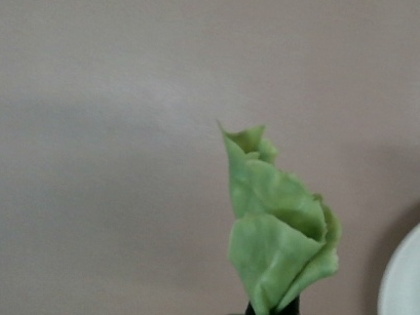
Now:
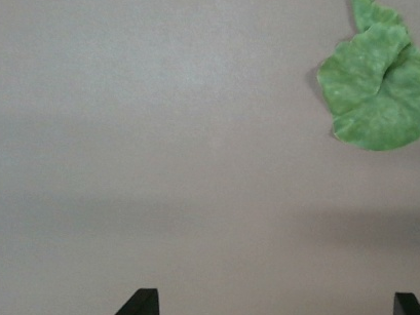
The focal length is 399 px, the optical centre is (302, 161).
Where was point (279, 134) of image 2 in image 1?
[89, 269]
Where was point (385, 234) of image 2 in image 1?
out of view
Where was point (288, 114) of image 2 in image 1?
[97, 250]
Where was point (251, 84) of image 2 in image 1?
[63, 218]
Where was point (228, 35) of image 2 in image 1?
[44, 170]
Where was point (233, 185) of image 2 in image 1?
[44, 313]
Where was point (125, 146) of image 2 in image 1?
out of view
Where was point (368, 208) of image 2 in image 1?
out of view
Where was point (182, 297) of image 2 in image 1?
out of view
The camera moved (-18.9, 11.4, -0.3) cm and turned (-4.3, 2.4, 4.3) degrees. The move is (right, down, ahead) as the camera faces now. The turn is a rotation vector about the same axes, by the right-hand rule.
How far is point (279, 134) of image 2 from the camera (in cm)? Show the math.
Match in image 1: (89, 269)
Lens distortion: small
With the camera's turn undone = (89, 269) rotated by (4.3, -2.4, -4.3) degrees = (79, 256)
Shift in x = 79 - 279 = -200 px
Pixels from centre = 79 - 302 = -223 px
Depth = (focal length × move right - pixels from centre × move ahead) / shift = (399 × (-18.9) - (-223) × (-0.3)) / (-200) = (-7541.1 - 66.9) / (-200) = -7608 / (-200) = 38.0 cm
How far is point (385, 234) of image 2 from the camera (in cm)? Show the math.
Match in image 1: out of view, so can't triangulate
Depth ≈ 38.7 cm
